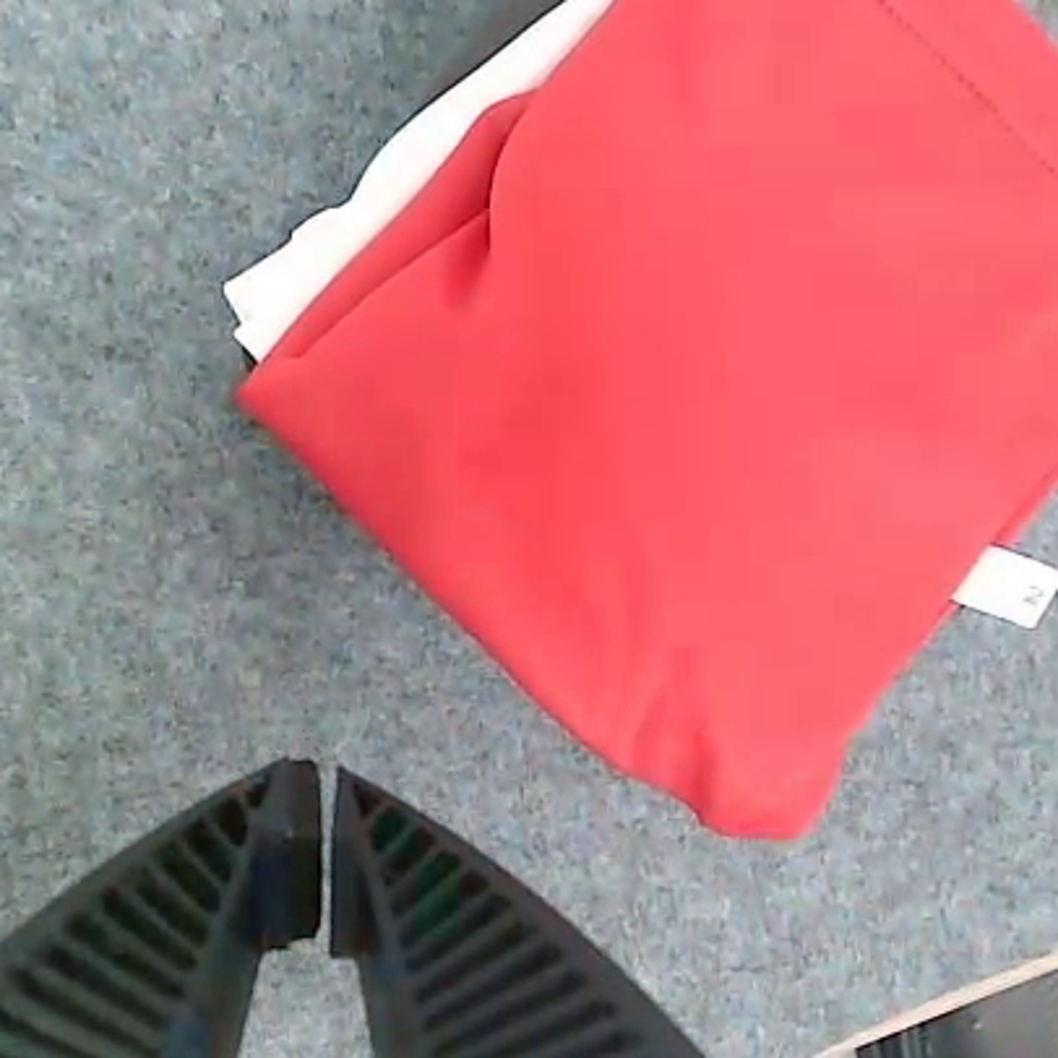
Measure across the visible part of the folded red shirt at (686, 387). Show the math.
True size: about 16.8 cm
Endpoints: (457, 617), (1043, 31)
Apparent size = sqrt((1043 - 457)^2 + (617 - 31)^2) = 829 px
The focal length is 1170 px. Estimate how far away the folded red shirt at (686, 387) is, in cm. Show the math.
Distance from the camera = focal length * true size / apparent size = 1170 * 16.8 / 829 = 23.7 cm
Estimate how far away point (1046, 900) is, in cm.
35.8
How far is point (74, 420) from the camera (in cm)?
26.0
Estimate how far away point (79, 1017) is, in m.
0.091
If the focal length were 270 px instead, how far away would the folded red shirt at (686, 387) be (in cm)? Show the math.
Distance from the camera = focal length * true size / apparent size = 270 * 16.8 / 829 = 5.5 cm
